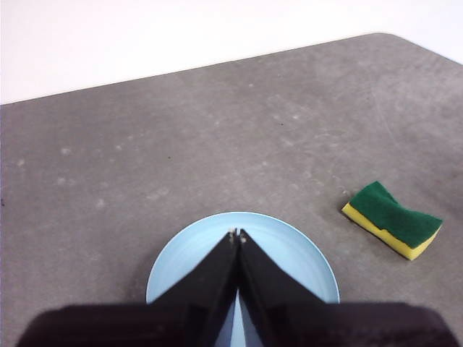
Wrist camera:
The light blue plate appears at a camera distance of 406mm.
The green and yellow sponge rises 38mm from the work surface.
